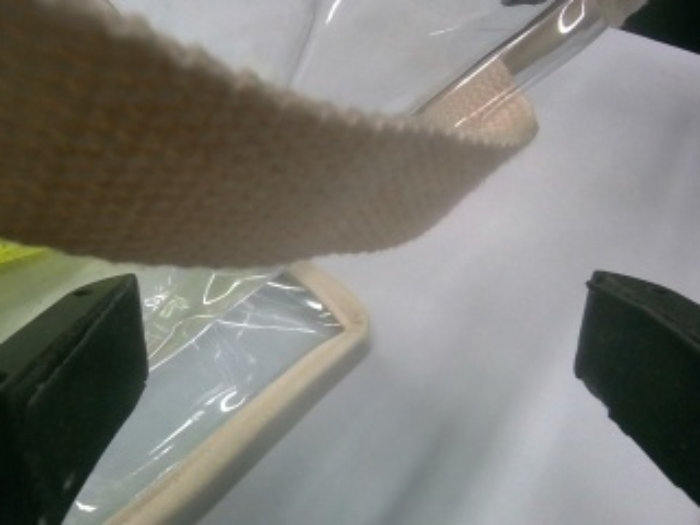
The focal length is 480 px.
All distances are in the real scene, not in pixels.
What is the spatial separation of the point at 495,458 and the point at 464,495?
1.8 centimetres

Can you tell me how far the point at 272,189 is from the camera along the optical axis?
4.0cm

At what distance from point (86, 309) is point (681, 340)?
0.087 m

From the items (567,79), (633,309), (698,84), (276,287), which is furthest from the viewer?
(698,84)

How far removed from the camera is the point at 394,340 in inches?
7.29

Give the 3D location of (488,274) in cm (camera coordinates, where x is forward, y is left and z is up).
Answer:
(22.2, -6.3, -0.5)

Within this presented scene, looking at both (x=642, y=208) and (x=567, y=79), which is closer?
(x=642, y=208)

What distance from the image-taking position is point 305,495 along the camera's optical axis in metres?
0.138

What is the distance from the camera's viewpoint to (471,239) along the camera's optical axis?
0.782ft

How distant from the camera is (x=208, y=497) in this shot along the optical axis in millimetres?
129

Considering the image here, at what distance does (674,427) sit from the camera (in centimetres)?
7.1

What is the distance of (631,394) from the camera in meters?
0.079

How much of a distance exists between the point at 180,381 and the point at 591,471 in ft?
0.455

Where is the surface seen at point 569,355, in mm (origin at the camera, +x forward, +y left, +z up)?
(197, -87, -37)

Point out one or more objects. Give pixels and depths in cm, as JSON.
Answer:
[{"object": "beige strap", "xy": [178, 165], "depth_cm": 3.5}]

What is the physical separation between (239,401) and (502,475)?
0.087 metres

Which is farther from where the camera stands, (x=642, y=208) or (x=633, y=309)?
(x=642, y=208)

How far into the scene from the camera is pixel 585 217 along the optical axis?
10.58 inches
